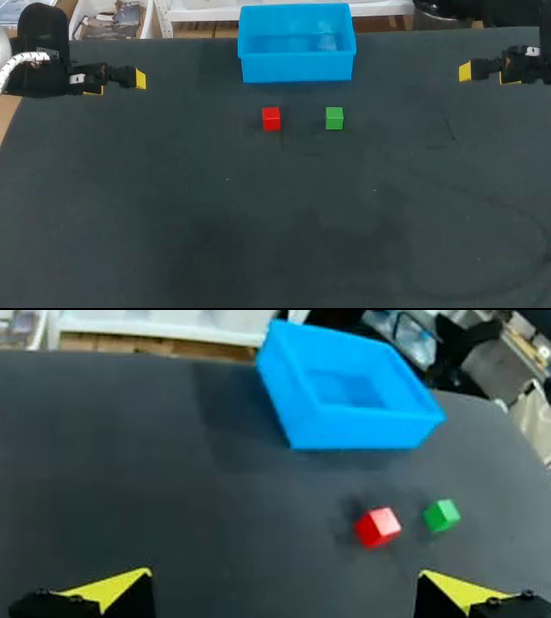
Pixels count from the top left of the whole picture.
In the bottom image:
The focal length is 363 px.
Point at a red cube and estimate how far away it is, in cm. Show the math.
Position in the image: (376, 524)
Edge pixels: (356, 537), (396, 517)
Span in pixels = √((396 − 356)² + (537 − 517)²) = 45 px
True span ≈ 4.6 cm
Distance from the camera = focal length × true span / span in pixels = 363 × 4.6 / 45 = 37.1 cm
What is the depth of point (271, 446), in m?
0.40
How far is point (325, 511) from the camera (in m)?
0.37
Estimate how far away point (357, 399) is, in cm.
54.4
